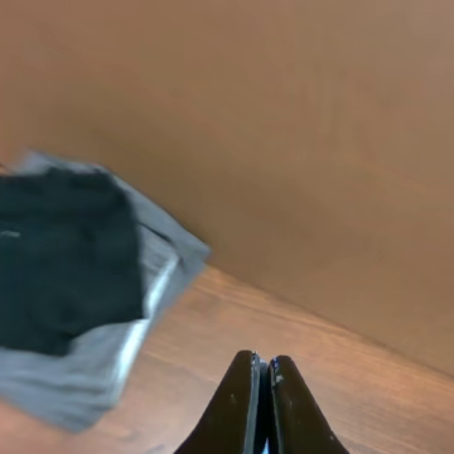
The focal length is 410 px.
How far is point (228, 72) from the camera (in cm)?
37.5
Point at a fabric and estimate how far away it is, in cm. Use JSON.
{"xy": [35, 240], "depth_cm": 43.7}
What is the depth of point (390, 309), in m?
0.576
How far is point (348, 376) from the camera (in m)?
0.604
